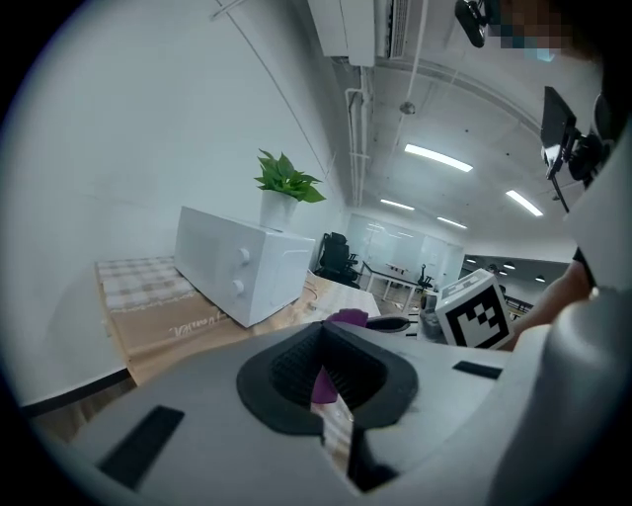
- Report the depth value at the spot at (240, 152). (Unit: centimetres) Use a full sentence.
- The distance from the camera to the spot at (240, 152) is 86.7 centimetres.
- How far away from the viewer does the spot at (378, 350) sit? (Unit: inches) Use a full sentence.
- Seen from the camera, the spot at (378, 350) lies at a depth of 2.7 inches.
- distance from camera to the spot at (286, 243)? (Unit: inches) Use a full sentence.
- The camera is separated from the spot at (286, 243) by 15.1 inches.
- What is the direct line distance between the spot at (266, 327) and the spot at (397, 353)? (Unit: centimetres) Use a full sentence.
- Measured point to point, the spot at (266, 327) and the spot at (397, 353) are 38.9 centimetres apart.
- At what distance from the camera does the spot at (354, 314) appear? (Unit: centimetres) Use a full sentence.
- Measured from the camera, the spot at (354, 314) is 18.9 centimetres away.
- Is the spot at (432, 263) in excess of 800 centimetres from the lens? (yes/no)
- No.
